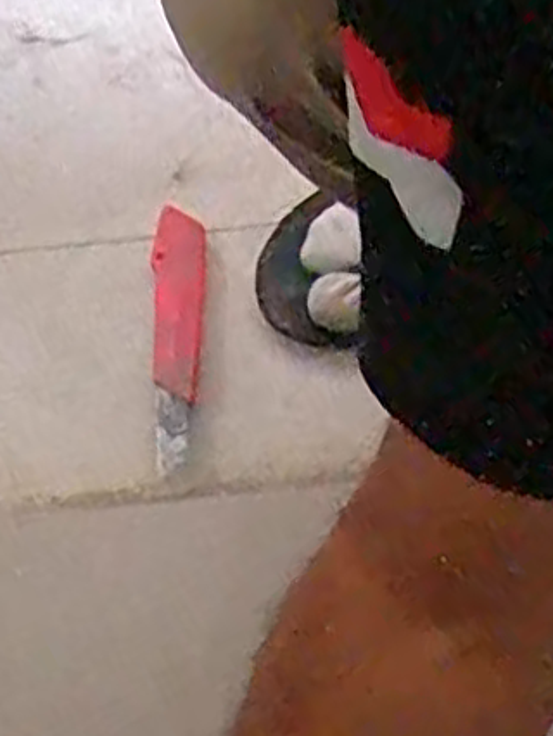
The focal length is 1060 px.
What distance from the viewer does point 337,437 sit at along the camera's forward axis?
64.2 centimetres

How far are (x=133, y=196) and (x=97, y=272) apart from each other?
5.7cm

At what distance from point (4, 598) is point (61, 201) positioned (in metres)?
0.262

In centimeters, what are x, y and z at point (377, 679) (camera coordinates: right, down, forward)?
(3.2, 9.8, 33.0)

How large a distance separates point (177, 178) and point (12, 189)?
0.109m

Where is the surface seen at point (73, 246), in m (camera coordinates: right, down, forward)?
(-0.133, -0.079, 0.686)

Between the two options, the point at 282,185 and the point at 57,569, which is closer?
the point at 57,569

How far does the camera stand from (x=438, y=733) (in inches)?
12.98

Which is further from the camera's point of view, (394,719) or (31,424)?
(31,424)

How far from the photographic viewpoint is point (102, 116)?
2.352 feet

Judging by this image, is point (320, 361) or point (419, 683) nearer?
point (419, 683)

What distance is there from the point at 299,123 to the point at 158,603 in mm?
369

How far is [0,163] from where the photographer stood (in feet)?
2.306

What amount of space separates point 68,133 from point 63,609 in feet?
1.038

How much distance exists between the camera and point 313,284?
65.6cm

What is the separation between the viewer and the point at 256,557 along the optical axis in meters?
0.637

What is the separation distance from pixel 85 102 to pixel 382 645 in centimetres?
49.9

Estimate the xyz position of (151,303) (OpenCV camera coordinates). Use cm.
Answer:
(-8.0, -4.1, 67.4)

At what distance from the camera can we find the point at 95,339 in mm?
664

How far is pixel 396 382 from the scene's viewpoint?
305mm

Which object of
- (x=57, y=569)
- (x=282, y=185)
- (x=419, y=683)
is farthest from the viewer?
(x=282, y=185)

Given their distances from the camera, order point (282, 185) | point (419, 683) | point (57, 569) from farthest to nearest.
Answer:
point (282, 185) > point (57, 569) > point (419, 683)

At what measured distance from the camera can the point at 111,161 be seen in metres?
0.707
